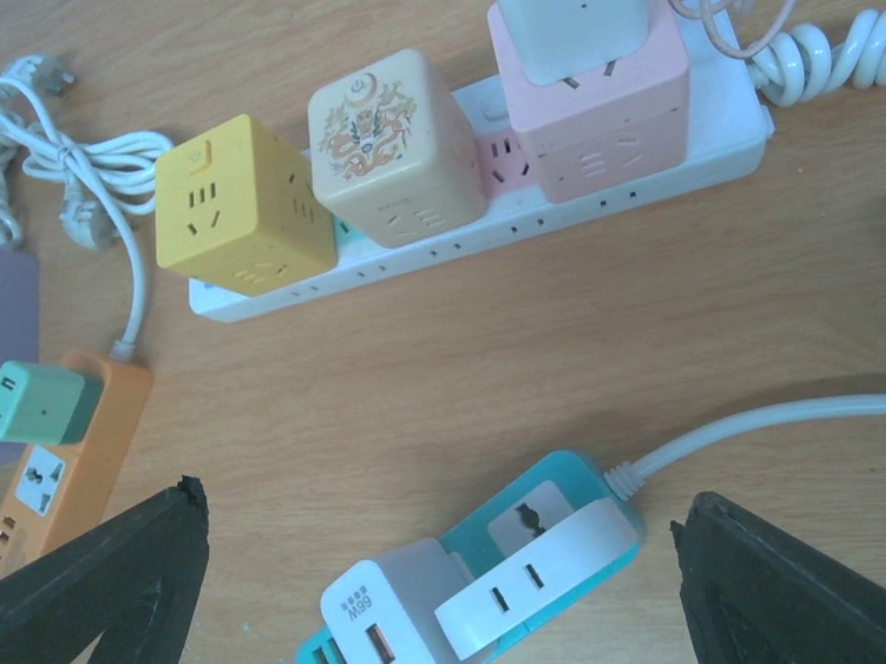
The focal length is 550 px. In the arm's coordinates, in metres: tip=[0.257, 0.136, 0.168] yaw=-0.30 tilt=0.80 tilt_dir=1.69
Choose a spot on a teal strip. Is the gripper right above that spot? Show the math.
Teal strip: pixel (554, 477)
Where the gripper would land: (572, 495)
Gap right in the image ≈ -0.007 m
Gap up in the image ≈ 0.007 m
Image right, in the arm's axes = (cos(yaw), sin(yaw)) = (cos(-0.30), sin(-0.30)) = (0.955, -0.296)
Image up, in the arm's axes = (-sin(yaw), cos(yaw)) = (0.296, 0.955)
Move = gap right × image right + gap up × image up = -0.007 × (0.955, -0.296) + 0.007 × (0.296, 0.955) = (-0.005, 0.009) m
New position = tip + move = (0.257, 0.136) + (-0.005, 0.009) = (0.252, 0.145) m
Length of the move = √((-0.005)² + 0.009²) = 0.010 m
Lined up (within 0.02 m)? 0.010 < 0.02, so yes
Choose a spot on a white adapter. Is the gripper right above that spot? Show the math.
White adapter: pixel (533, 588)
Where the gripper would land: (572, 495)
Gap right in the image ≈ -0.003 m
Gap up in the image ≈ -0.023 m
Image right, in the arm's axes = (cos(yaw), sin(yaw)) = (cos(-0.30), sin(-0.30)) = (0.955, -0.296)
Image up, in the arm's axes = (-sin(yaw), cos(yaw)) = (0.296, 0.955)
Move = gap right × image right + gap up × image up = -0.003 × (0.955, -0.296) + (-0.023) × (0.296, 0.955) = (-0.010, -0.021) m
New position = tip + move = (0.257, 0.136) + (-0.010, -0.021) = (0.247, 0.115) m
Length of the move = √((-0.010)² + (-0.021)²) = 0.023 m
Lined up (within 0.02 m)? 0.023 ≥ 0.02, so no
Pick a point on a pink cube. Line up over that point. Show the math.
Pink cube: pixel (595, 104)
Where the gripper would land: (572, 495)
Gap right in the image ≈ 0.026 m
Gap up in the image ≈ 0.125 m
Image right, in the arm's axes = (cos(yaw), sin(yaw)) = (cos(-0.30), sin(-0.30)) = (0.955, -0.296)
Image up, in the arm's axes = (-sin(yaw), cos(yaw)) = (0.296, 0.955)
Move = gap right × image right + gap up × image up = 0.026 × (0.955, -0.296) + 0.125 × (0.296, 0.955) = (0.062, 0.112) m
New position = tip + move = (0.257, 0.136) + (0.062, 0.112) = (0.319, 0.248) m
Length of the move = √(0.062² + 0.112²) = 0.128 m
Already lined up (within 0.02 m)? 0.128 ≥ 0.02, so no
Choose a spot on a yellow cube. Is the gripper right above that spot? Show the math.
Yellow cube: pixel (237, 208)
Where the gripper would land: (572, 495)
Gap right in the image ≈ -0.122 m
Gap up in the image ≈ 0.117 m
Image right, in the arm's axes = (cos(yaw), sin(yaw)) = (cos(-0.30), sin(-0.30)) = (0.955, -0.296)
Image up, in the arm's axes = (-sin(yaw), cos(yaw)) = (0.296, 0.955)
Move = gap right × image right + gap up × image up = -0.122 × (0.955, -0.296) + 0.117 × (0.296, 0.955) = (-0.082, 0.148) m
New position = tip + move = (0.257, 0.136) + (-0.082, 0.148) = (0.175, 0.284) m
Length of the move = √((-0.082)² + 0.148²) = 0.169 m
Lined up (within 0.02 m)? 0.169 ≥ 0.02, so no
